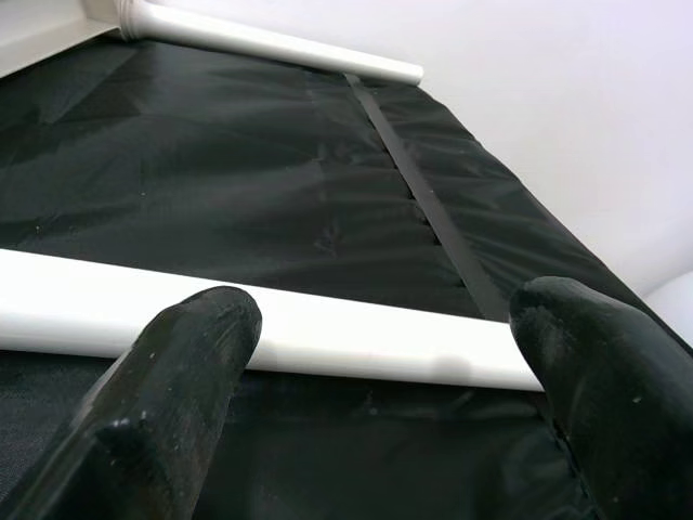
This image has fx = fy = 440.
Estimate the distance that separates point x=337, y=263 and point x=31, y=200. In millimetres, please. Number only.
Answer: 144
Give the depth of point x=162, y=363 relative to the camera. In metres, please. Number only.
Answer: 0.064
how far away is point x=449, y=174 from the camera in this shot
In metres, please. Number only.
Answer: 0.343
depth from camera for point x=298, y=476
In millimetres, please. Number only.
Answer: 123
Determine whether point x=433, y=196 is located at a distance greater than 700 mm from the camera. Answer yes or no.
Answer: no
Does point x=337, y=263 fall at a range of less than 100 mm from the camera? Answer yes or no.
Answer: no
